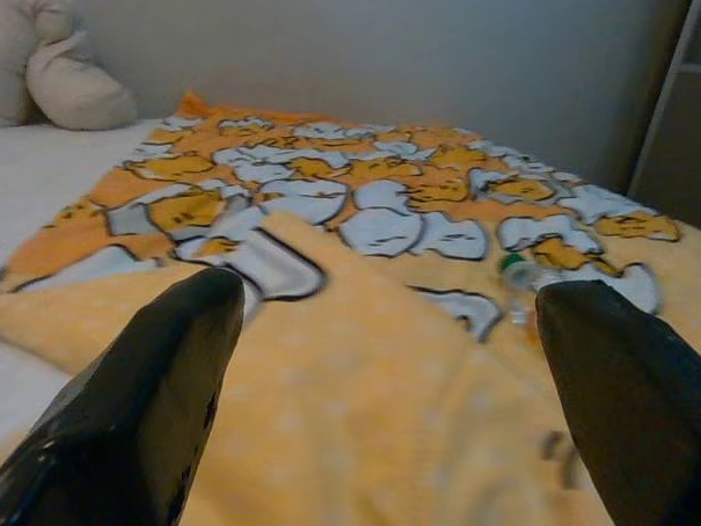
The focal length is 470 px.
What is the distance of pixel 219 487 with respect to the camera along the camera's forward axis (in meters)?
0.222

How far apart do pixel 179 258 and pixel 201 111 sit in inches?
35.90

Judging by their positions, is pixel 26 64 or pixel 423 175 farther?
pixel 26 64

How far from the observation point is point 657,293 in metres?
0.448

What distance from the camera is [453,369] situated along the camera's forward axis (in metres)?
0.249

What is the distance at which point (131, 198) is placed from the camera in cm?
64.8

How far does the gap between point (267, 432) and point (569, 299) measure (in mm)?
182

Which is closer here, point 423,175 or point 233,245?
point 233,245

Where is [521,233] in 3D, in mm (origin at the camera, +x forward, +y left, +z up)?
(563, -205, 35)

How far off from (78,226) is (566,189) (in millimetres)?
702

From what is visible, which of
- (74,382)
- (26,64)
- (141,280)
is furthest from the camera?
(26,64)

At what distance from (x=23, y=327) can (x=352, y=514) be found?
1.009ft

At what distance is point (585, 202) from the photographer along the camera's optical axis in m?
0.694

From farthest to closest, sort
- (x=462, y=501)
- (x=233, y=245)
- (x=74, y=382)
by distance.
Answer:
(x=233, y=245), (x=462, y=501), (x=74, y=382)

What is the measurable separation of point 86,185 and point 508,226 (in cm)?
61.7

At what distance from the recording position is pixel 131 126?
112.4cm

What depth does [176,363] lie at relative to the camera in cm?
6.8

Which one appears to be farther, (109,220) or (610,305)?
(109,220)

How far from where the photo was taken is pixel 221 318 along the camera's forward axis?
0.091m

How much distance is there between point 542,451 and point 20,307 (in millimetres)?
407

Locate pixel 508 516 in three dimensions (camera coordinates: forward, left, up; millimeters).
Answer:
(203, -68, -109)

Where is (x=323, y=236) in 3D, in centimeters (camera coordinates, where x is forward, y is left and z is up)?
(37.1, 2.1, 2.0)

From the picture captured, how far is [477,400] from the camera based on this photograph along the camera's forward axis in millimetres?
236
